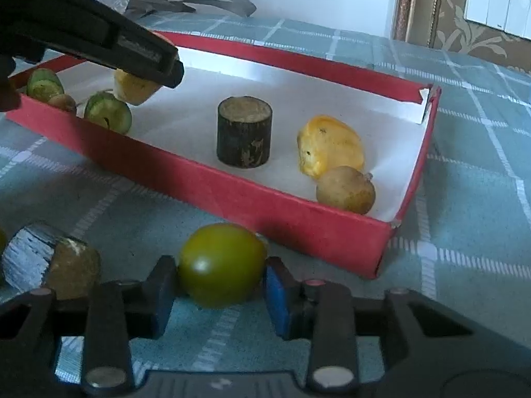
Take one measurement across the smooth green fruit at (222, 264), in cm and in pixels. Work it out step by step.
Real size ≈ 3.2 cm
Edge pixels: (222, 223), (222, 308)
Apparent size = 308 − 223 = 85 px
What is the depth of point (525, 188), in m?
0.231
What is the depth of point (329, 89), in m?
0.326
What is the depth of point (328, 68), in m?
0.323
